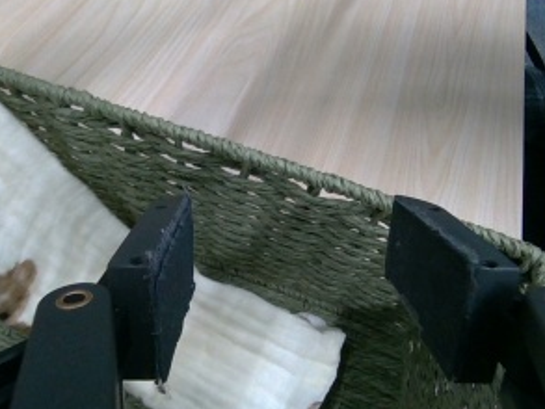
| the point at [385, 47] depth beyond the point at [47, 311] | 31.2 cm. |
| the point at [17, 34] depth beyond the point at [58, 121] | 16.5 cm. |
| the bare worktop at pixel [309, 62] depth beyond the point at [332, 246] | 17.9 cm. |
| the point at [170, 12] depth beyond the point at [222, 105] | 4.9 cm. |
| range the bare worktop at pixel [309, 62] to the point at [332, 246] | 22.9 cm. |
